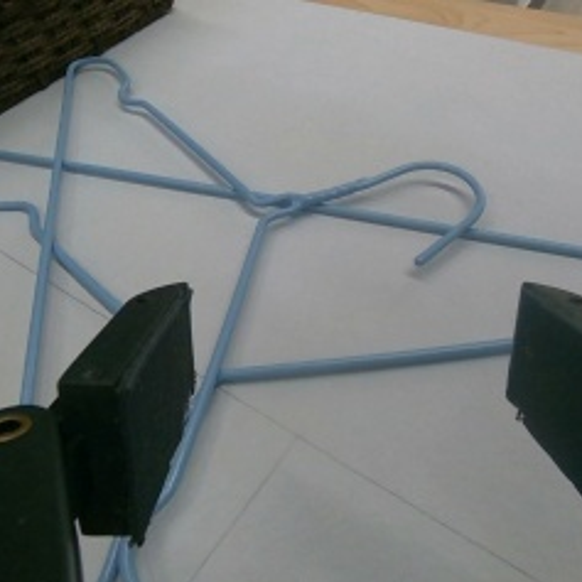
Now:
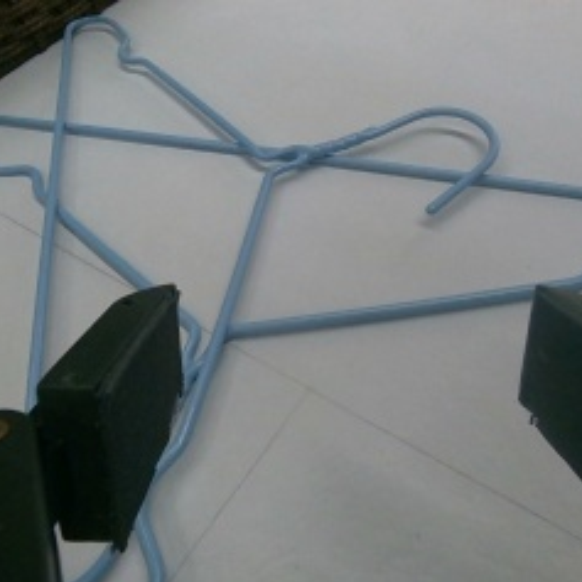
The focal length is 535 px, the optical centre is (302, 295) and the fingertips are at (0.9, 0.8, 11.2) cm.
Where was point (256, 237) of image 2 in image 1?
[249, 282]
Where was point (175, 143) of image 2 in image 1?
[172, 185]
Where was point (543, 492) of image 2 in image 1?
[524, 545]
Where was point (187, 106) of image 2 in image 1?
[185, 150]
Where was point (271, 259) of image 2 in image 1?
[263, 304]
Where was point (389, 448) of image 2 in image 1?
[374, 497]
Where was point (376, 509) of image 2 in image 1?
[361, 560]
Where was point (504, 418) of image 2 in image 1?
[485, 470]
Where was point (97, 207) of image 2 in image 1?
[92, 246]
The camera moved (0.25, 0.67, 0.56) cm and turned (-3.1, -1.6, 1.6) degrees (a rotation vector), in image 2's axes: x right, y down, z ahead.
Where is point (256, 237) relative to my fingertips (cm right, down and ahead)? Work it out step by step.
In image 1: (249, 282)
Lens distortion: small
With the camera's turn undone = (249, 282) rotated by (3.1, 1.6, -1.6) degrees = (263, 254)
Shift in y = 254 - 237 = 17 px
Pixels from centre = 254 - 295 = -41 px
Depth = (focal length * move down - pixels from centre * move ahead) / shift = (535 * 0.67 - (-41) * 0.56) / 17 = (358.45 - (-22.96)) / 17 = 381.41 / 17 = 22.4 cm
Right of the camera = (x - centre x) * depth / focal length = (256 - 302) * 22.4 / 535 = -1.9 cm
Down from the camera = (y - centre y) * depth / focal length = (237 - 295) * 22.4 / 535 = -2.4 cm
Offset = (right, down, depth) - fingertips = (-1.9, -2.4, 22.4) - (0.9, 0.8, 11.2) = (-2.8, -3.2, 11.2) cm
Between the fingers? no
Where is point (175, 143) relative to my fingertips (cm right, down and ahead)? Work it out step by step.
In image 1: (172, 185)
Lens distortion: small
With the camera's turn undone = (172, 185) rotated by (3.1, 1.6, -1.6) degrees = (183, 159)
Shift in y = 159 - 143 = 16 px
Pixels from centre = 159 - 295 = -136 px
Depth = (focal length * move down - pixels from centre * move ahead) / shift = (535 * 0.67 - (-136) * 0.56) / 16 = (358.45 - (-76.16)) / 16 = 434.61 / 16 = 27.2 cm
Right of the camera = (x - centre x) * depth / focal length = (175 - 302) * 27.2 / 535 = -6.5 cm
Down from the camera = (y - centre y) * depth / focal length = (143 - 295) * 27.2 / 535 = -7.7 cm
Offset = (right, down, depth) - fingertips = (-6.5, -7.7, 27.2) - (0.9, 0.8, 11.2) = (-7.4, -8.5, 16.0) cm
Between the fingers? no
